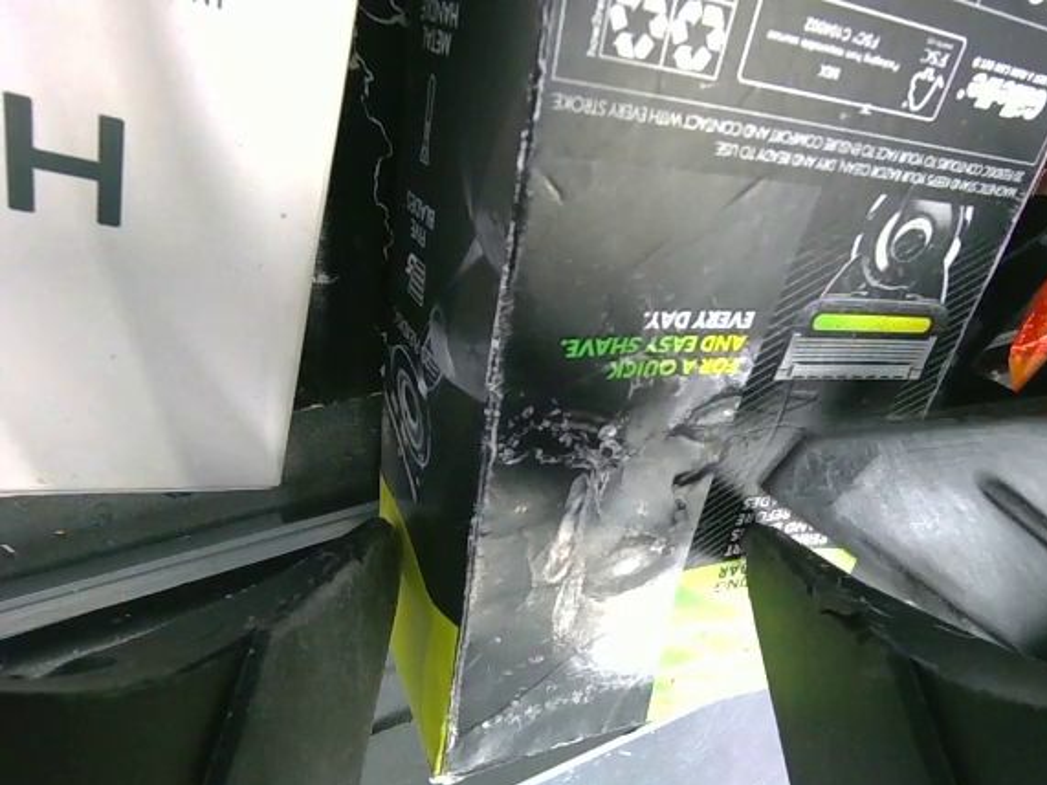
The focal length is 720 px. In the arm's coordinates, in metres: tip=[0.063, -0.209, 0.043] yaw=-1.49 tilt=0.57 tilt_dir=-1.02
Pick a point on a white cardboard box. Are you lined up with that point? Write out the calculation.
White cardboard box: at (147, 239)
Spot straight below the gripper: (580, 539)
Error right in the image ~ -0.058 m
Error up in the image ~ 0.073 m
Image right, in the arm's axes = (cos(yaw), sin(yaw)) = (cos(-1.49), sin(-1.49)) = (0.081, -0.997)
Image up, in the arm's axes = (-sin(yaw), cos(yaw)) = (0.997, 0.081)
Move = error right * image right + error up * image up = -0.058 * (0.081, -0.997) + 0.073 * (0.997, 0.081) = (0.068, 0.064) m
Target = tip + move = (0.063, -0.209) + (0.068, 0.064) = (0.131, -0.145) m
Length of the move = sqrt(0.068**2 + 0.064**2) = 0.093 m
Lined up (within 0.02 m)? 0.093 >= 0.02, so no
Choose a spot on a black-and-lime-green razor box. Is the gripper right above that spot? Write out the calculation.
Black-and-lime-green razor box: at (606, 459)
Spot straight below the gripper: (580, 539)
Error right in the image ~ -0.004 m
Error up in the image ~ 0.032 m
Image right, in the arm's axes = (cos(yaw), sin(yaw)) = (cos(-1.49), sin(-1.49)) = (0.081, -0.997)
Image up, in the arm's axes = (-sin(yaw), cos(yaw)) = (0.997, 0.081)
Move = error right * image right + error up * image up = -0.004 * (0.081, -0.997) + 0.032 * (0.997, 0.081) = (0.032, 0.007) m
Target = tip + move = (0.063, -0.209) + (0.032, 0.007) = (0.095, -0.202) m
Length of the move = sqrt(0.032**2 + 0.007**2) = 0.033 m
Lined up (within 0.02 m)? 0.033 >= 0.02, so no
